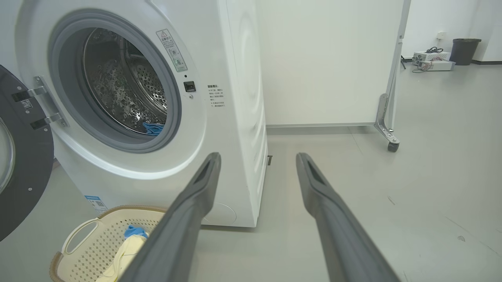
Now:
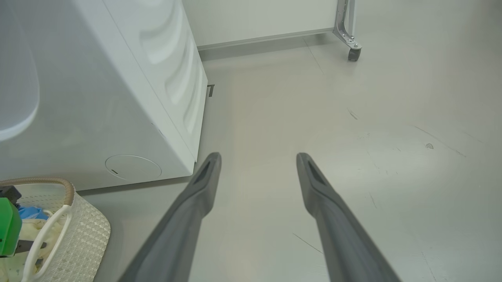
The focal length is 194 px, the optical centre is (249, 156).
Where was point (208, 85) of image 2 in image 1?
[268, 155]
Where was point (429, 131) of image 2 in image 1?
[462, 224]
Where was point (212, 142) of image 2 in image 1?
[270, 203]
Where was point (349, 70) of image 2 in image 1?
[388, 159]
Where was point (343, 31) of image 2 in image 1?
[383, 126]
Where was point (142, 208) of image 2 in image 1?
[214, 247]
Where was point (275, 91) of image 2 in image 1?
[323, 169]
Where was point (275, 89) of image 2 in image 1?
[323, 167]
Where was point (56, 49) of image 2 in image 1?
[215, 143]
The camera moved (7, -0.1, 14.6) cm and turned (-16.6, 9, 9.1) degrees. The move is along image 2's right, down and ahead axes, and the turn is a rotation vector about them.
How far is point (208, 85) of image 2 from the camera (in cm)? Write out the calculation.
Match in image 1: (268, 155)
Lens distortion: small
With the camera's turn undone = (268, 155) rotated by (16.6, -9, -9.1) degrees = (232, 97)
Shift in x = 232 - 208 = 24 px
Pixels from centre = 232 - 249 = -17 px
Depth = (focal length * move right - pixels from centre * move ahead) / shift = (194 * 7 - (-17) * 14.6) / 24 = (1358 - (-248.2)) / 24 = 1606.2 / 24 = 66.9 cm
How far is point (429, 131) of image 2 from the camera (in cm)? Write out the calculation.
Match in image 1: (462, 224)
Lens distortion: too large to triangulate
Estimated depth ≈ 41.7 cm
